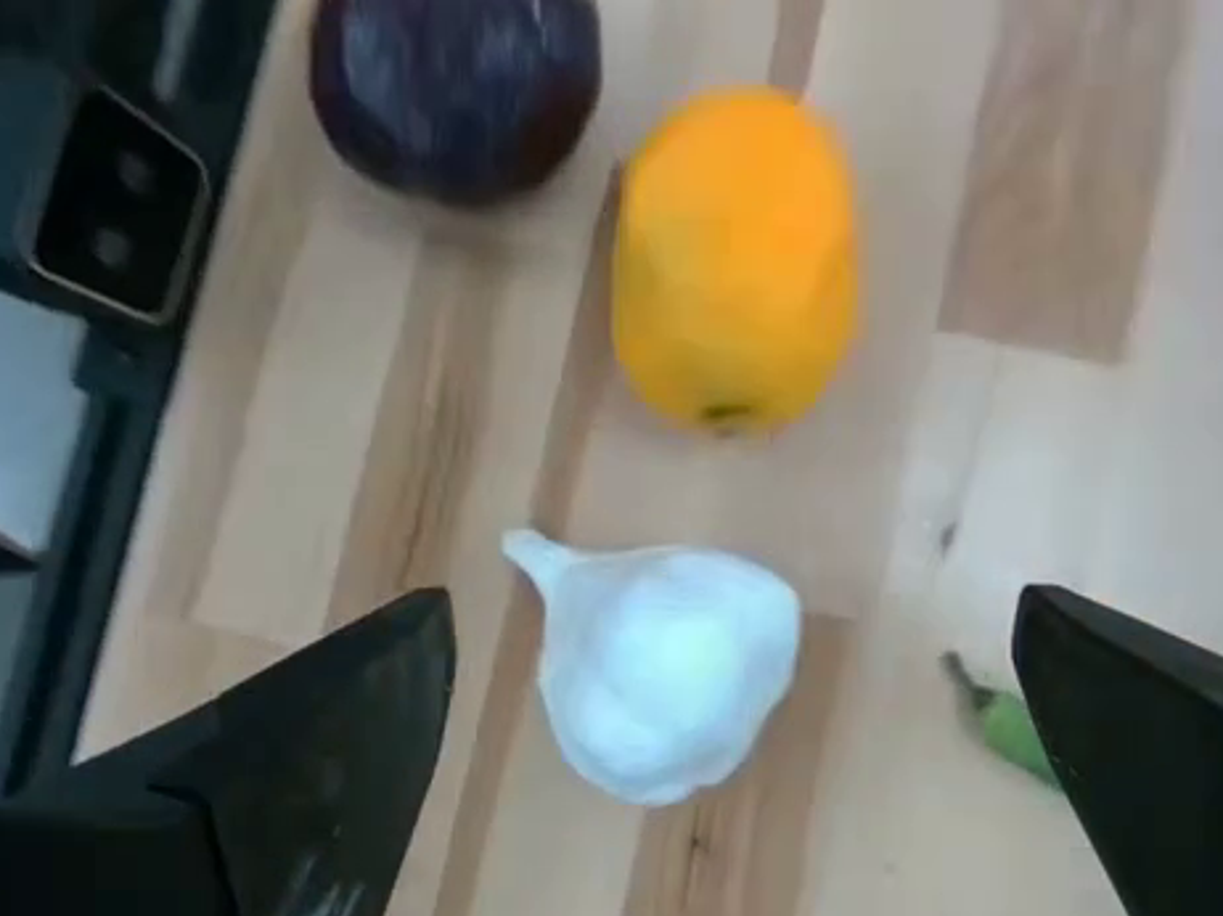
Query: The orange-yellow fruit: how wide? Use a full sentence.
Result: The true width of the orange-yellow fruit is 4.7 cm.
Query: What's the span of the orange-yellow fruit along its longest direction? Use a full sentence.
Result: The maximum extent of the orange-yellow fruit is roughly 6.8 cm.
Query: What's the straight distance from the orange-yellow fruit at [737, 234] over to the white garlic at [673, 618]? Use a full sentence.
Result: The distance of the orange-yellow fruit at [737, 234] from the white garlic at [673, 618] is about 7.3 cm.
